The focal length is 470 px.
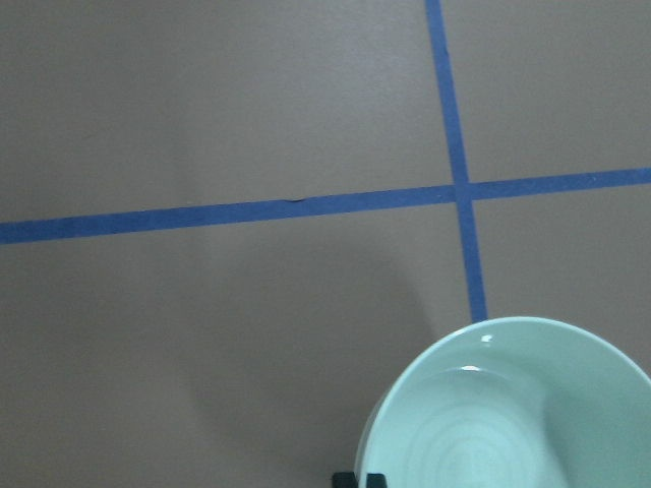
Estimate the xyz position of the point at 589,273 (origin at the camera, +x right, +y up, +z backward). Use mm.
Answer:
(155, -16, -277)

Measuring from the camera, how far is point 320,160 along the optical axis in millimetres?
253

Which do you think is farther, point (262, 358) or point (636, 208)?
point (636, 208)

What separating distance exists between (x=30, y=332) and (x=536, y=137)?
11.38 inches

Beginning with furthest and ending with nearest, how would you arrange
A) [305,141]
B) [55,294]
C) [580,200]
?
1. [580,200]
2. [305,141]
3. [55,294]

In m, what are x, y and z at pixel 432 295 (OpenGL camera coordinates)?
(0.059, -0.027, -0.258)

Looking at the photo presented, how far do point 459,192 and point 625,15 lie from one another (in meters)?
0.171

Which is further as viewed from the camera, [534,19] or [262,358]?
[534,19]

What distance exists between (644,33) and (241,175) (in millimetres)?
277

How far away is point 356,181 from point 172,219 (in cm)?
9.8

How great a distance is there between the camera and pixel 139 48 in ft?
0.791

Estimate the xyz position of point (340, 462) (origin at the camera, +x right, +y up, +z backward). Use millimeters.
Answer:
(7, -109, -239)

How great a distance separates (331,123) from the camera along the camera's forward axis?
0.257 meters

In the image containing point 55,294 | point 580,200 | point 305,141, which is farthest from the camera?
point 580,200

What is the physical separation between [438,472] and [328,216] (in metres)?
0.139

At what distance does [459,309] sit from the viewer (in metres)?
0.260

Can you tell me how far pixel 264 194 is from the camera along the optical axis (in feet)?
0.806

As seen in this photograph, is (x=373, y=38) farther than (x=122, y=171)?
Yes

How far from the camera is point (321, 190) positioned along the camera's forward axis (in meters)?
0.252

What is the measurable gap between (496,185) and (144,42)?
0.206 metres

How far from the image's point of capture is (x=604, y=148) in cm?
28.9

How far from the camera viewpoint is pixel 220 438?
22.9 cm

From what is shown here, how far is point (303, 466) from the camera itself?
23.5cm
